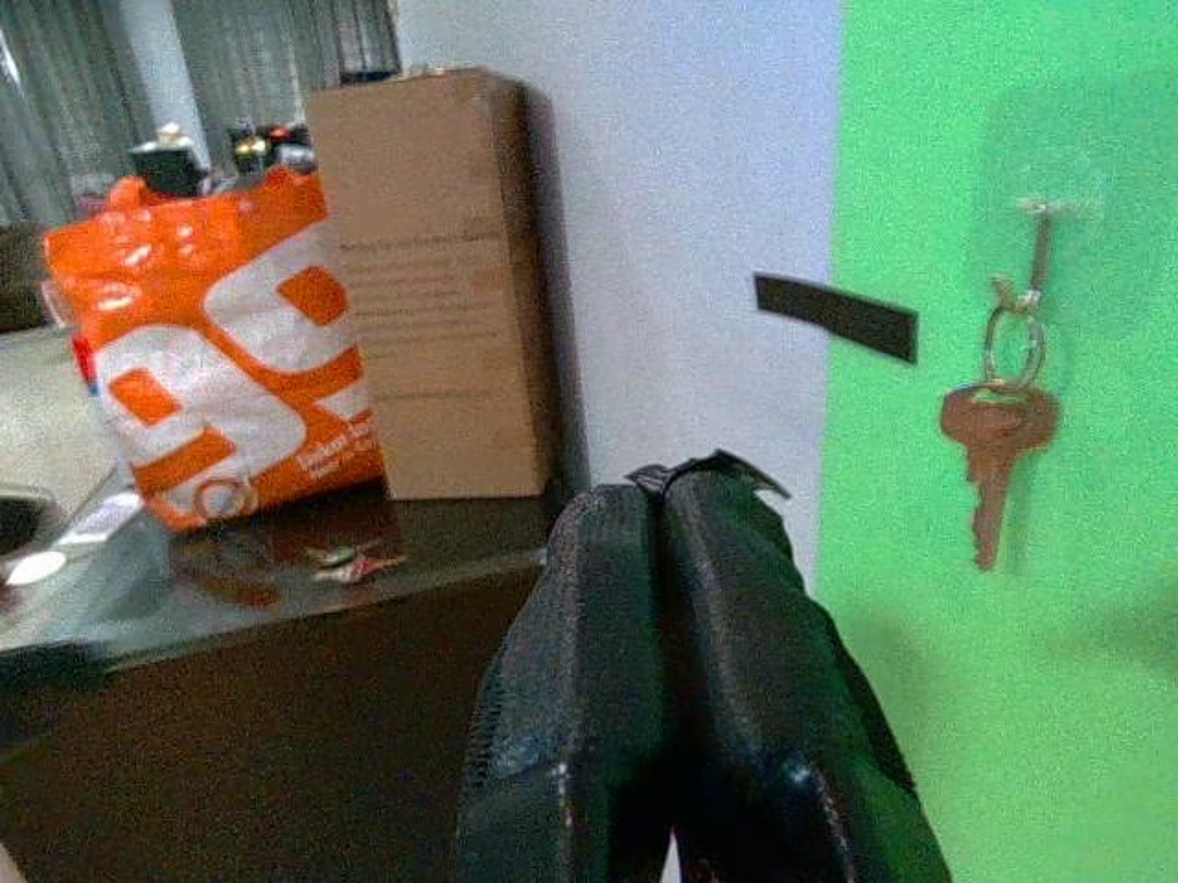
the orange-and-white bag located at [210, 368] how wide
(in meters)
0.281
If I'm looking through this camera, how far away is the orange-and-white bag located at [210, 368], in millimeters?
735
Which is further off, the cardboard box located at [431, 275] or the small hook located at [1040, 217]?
cardboard box
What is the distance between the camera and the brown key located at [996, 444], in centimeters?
20.1
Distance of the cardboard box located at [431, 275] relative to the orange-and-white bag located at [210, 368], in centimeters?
24.8
